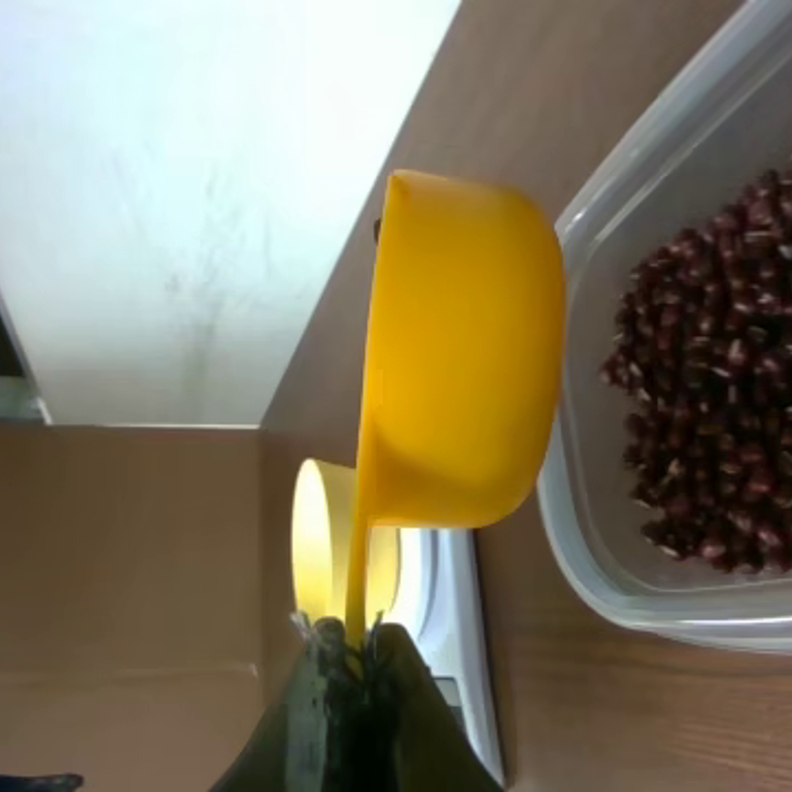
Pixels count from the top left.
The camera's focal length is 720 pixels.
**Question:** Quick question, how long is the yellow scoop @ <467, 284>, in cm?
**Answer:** approx. 5.5 cm

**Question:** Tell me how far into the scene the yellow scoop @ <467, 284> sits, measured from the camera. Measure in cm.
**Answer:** approx. 10.5 cm

